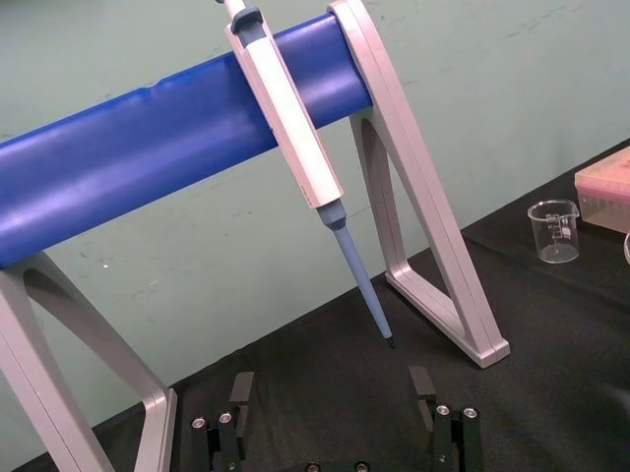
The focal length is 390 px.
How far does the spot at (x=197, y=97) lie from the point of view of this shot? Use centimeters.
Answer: Maybe 25.3 centimeters.
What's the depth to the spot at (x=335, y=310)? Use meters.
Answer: It's roughly 0.408 meters from the lens.
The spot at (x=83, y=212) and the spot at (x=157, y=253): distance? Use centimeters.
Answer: About 40.2 centimeters apart.
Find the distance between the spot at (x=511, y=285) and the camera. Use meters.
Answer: Its depth is about 0.331 meters.
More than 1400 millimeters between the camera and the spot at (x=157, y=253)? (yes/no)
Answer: no
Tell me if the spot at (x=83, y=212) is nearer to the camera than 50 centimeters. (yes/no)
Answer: yes
